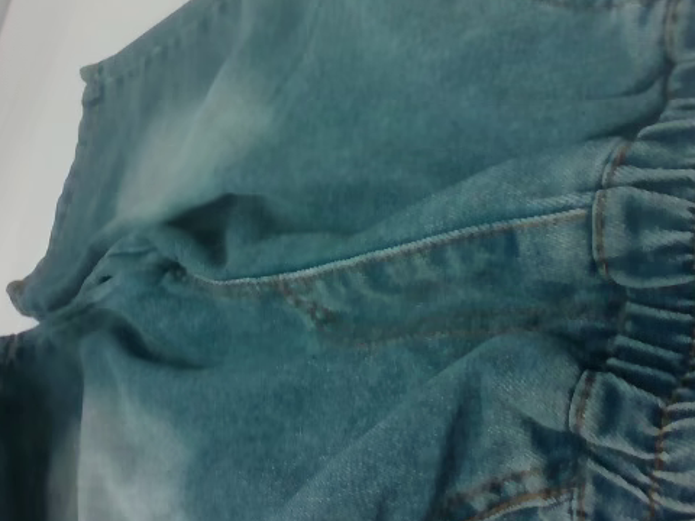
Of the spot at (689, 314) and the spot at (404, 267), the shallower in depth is the spot at (689, 314).
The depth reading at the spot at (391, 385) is 29 centimeters.
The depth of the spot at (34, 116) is 72 centimeters.
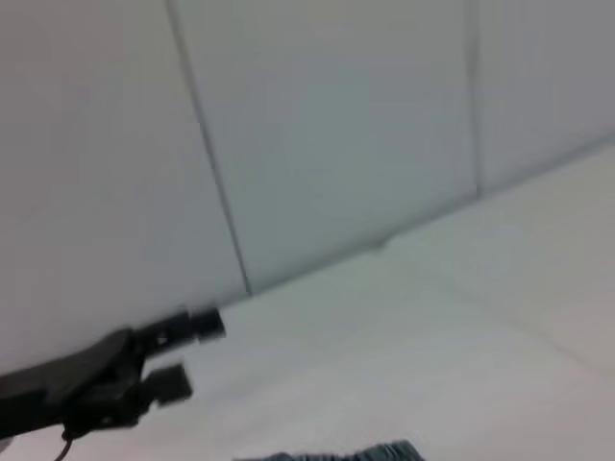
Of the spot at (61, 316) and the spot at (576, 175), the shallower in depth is the spot at (61, 316).
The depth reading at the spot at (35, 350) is 72 centimeters.
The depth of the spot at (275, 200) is 77 centimeters.
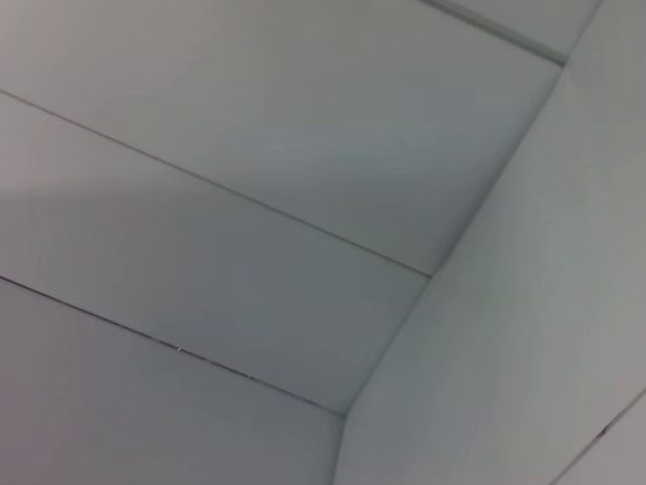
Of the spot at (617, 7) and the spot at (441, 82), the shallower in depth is the spot at (617, 7).
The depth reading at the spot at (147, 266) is 122 centimeters.
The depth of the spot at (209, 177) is 113 centimeters.
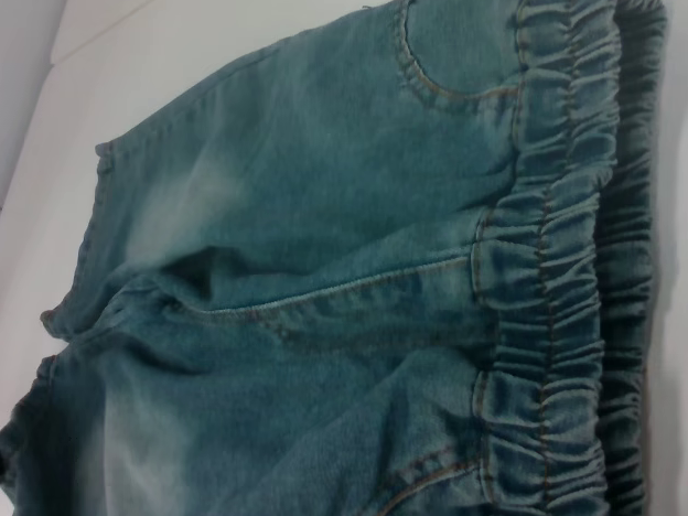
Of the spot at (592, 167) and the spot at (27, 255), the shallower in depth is the spot at (592, 167).
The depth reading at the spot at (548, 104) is 25 centimeters.
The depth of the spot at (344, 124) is 34 centimeters.
